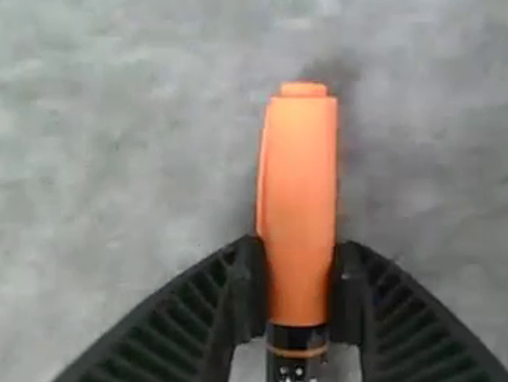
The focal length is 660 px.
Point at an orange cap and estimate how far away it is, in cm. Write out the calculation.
Location: (296, 195)
Endpoints: (296, 83), (296, 325)
Apparent span = 325 - 83 = 242 px
Physical span ≈ 4.3 cm
Depth = focal length × physical span / apparent span = 660 × 4.3 / 242 = 11.7 cm
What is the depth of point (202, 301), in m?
0.104
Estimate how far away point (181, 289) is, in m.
0.106
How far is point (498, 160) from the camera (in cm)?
12.5
